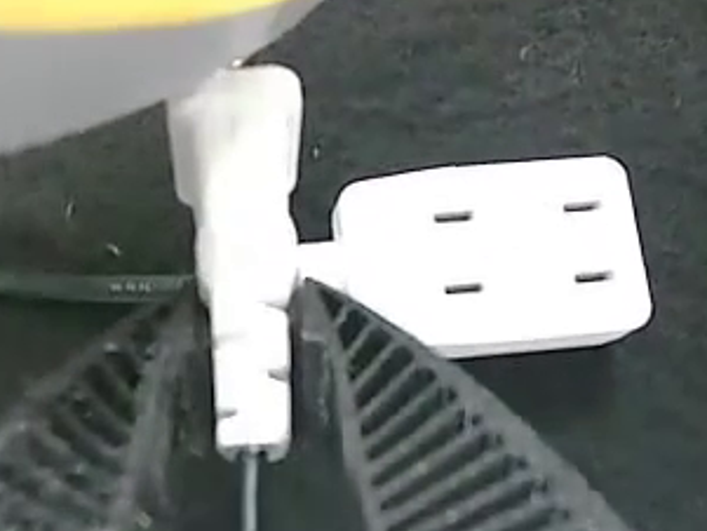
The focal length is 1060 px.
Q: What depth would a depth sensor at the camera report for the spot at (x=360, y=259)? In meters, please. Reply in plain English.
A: The spot at (x=360, y=259) sits about 0.172 m away.
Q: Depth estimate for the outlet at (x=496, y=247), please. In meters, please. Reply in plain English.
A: 0.173 m from the camera.
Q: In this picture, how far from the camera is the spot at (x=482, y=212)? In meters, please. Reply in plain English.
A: Roughly 0.175 m.
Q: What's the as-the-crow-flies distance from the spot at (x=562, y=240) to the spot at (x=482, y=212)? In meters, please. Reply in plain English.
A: It comes to 0.014 m.
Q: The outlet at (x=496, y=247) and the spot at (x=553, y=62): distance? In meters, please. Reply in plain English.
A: About 0.048 m apart.
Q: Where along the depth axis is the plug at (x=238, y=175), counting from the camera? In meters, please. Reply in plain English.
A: 0.125 m or so.
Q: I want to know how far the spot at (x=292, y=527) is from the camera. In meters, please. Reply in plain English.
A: Maybe 0.174 m.
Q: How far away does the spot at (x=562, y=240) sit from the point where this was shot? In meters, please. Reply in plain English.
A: About 0.174 m.
